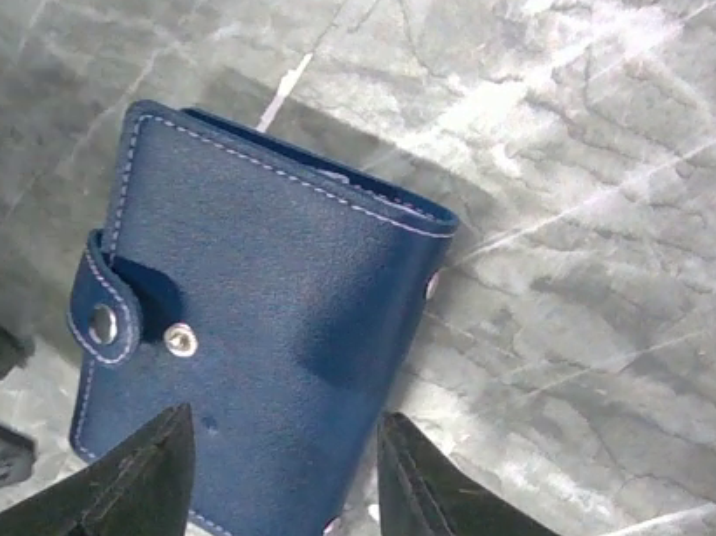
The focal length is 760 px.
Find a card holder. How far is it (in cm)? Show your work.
Position in the image: (262, 255)
Edge pixels: (78, 274), (385, 396)
Size in pixels = √((385 - 78)² + (396 - 274)²) = 330 px
True size ≈ 8.0 cm
Distance = focal length · true size / size in pixels = 760 · 8.0 / 330 = 18.4 cm
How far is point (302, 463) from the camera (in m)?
0.190
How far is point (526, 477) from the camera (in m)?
0.186
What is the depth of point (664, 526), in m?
0.177
